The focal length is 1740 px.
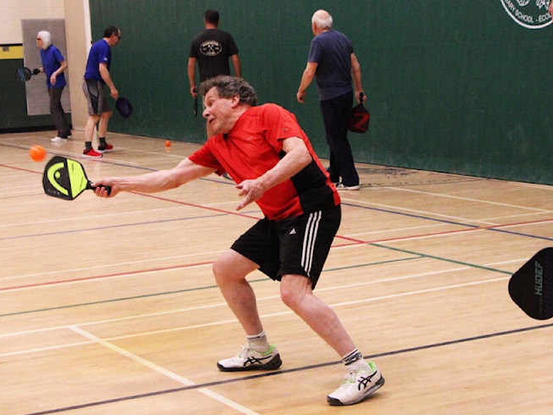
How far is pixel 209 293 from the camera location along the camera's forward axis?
10.8 meters

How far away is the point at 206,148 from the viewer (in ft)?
25.9

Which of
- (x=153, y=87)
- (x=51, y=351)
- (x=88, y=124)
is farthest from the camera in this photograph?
(x=153, y=87)

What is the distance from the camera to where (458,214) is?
15200 mm

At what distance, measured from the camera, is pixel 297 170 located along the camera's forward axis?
286 inches

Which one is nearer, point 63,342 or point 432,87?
point 63,342

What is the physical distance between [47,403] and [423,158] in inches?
519

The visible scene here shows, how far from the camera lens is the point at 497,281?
427 inches

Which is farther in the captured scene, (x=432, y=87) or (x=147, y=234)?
(x=432, y=87)

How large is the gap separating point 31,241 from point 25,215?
2346 millimetres

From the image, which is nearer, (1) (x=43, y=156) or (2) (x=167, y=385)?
(2) (x=167, y=385)

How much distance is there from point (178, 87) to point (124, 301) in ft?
59.5

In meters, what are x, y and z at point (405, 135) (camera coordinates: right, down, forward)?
(1.53, -0.85, 20.65)

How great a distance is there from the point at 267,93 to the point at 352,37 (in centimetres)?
342

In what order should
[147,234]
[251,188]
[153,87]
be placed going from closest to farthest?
[251,188], [147,234], [153,87]

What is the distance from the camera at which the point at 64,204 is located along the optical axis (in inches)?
687

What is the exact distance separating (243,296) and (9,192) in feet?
38.2

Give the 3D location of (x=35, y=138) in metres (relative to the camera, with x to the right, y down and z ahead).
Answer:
(-4.27, -1.22, 30.95)

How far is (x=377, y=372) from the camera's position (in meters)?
7.37

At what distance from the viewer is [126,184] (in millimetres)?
7668

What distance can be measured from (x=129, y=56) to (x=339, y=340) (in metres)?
23.8

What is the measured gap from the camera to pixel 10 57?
3243cm

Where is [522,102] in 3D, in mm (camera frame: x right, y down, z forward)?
(2545, -1090, 17987)
